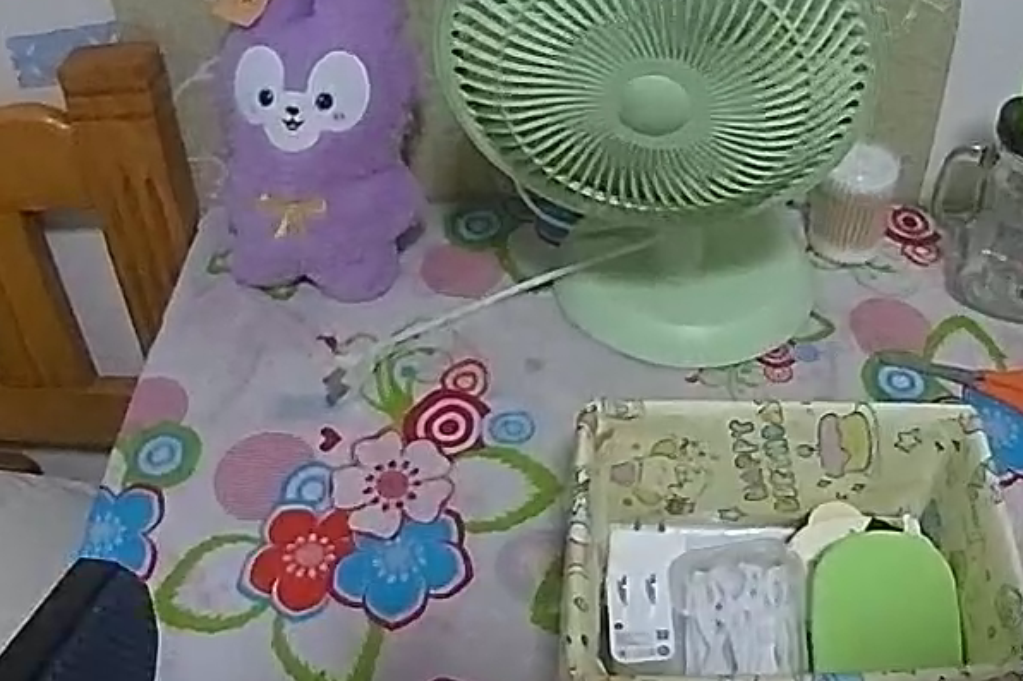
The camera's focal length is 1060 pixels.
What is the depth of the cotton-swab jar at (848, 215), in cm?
76.1
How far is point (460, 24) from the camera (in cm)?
50.1
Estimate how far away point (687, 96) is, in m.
0.484
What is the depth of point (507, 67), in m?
0.493
